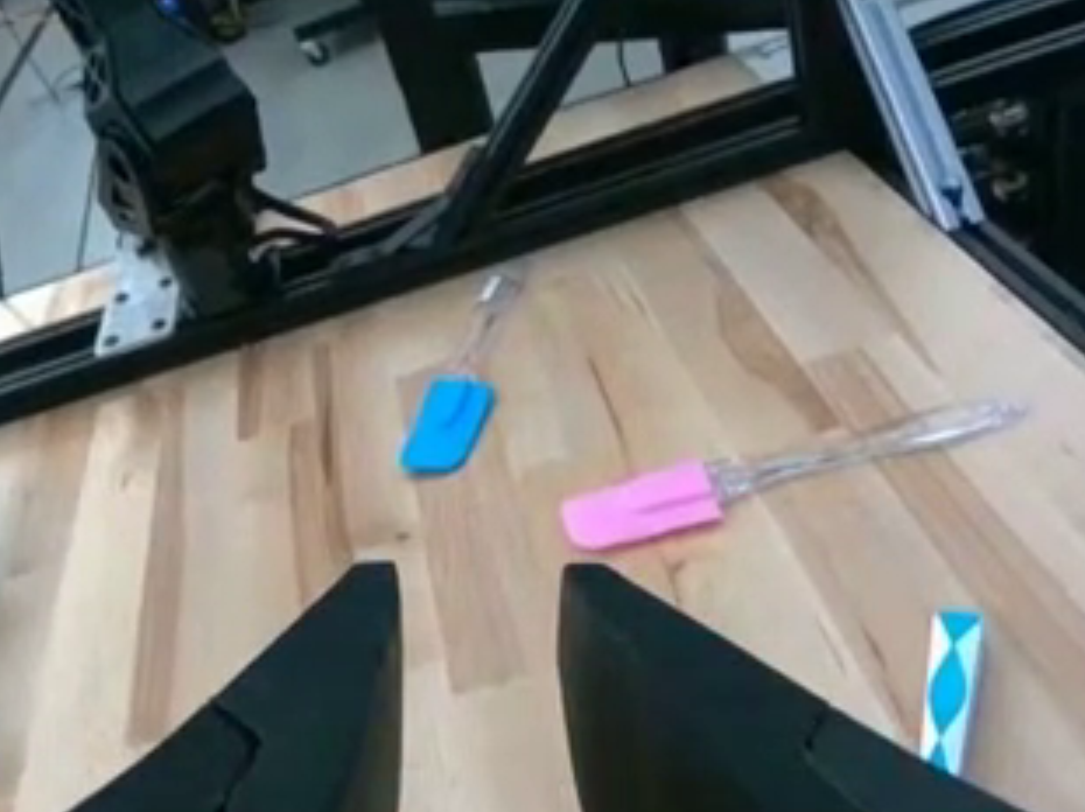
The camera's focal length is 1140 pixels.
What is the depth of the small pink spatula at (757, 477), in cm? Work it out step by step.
True size ≈ 18.0 cm
Opposite edges: (564, 528), (1021, 408)
Apparent size = √((1021 - 564)² + (528 - 408)²) = 472 px
Depth = focal length · true size / apparent size = 1140 · 18.0 / 472 = 43.5 cm
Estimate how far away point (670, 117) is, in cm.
68.0
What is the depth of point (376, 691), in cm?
7.8
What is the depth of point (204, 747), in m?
0.069
